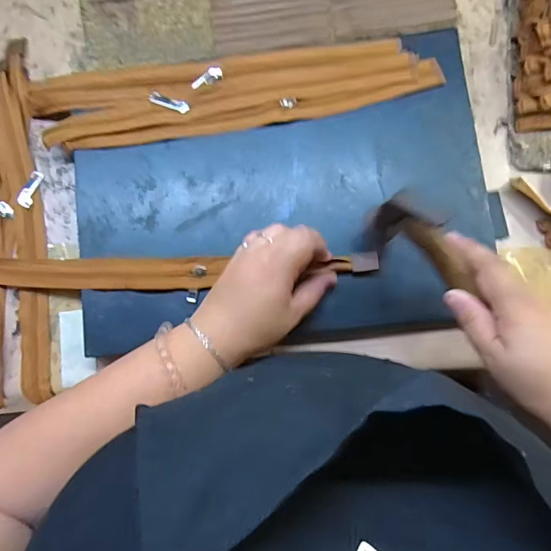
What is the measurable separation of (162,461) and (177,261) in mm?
239

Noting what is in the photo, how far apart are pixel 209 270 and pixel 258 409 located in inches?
7.96

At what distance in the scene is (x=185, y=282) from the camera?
15.89 inches

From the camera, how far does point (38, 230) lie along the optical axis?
0.444 metres

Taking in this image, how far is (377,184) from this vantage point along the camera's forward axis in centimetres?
41.8

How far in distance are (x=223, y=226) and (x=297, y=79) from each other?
6.53 inches

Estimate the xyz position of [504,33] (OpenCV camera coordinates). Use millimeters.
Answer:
(244, -258, 461)

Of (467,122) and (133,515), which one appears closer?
(133,515)

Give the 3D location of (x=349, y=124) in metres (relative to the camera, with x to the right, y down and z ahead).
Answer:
(0.075, -0.152, 0.434)

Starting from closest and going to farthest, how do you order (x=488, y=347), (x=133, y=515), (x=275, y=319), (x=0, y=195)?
(x=133, y=515)
(x=488, y=347)
(x=275, y=319)
(x=0, y=195)

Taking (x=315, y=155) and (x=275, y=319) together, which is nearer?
(x=275, y=319)

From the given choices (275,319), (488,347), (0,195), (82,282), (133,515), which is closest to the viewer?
(133,515)

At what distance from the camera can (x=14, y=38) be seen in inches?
18.85

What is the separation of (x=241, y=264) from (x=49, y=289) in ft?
0.724

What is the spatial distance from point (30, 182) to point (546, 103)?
0.527m

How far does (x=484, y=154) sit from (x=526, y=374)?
10.17 inches

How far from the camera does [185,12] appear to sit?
0.476 meters

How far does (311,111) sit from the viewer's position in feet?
1.428

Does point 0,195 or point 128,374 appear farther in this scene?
point 0,195

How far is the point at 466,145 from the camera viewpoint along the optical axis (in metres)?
0.423

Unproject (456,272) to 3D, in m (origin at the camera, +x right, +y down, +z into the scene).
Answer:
(0.141, -0.002, 0.327)

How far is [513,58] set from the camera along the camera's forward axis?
0.453 metres

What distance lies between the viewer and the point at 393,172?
0.421m
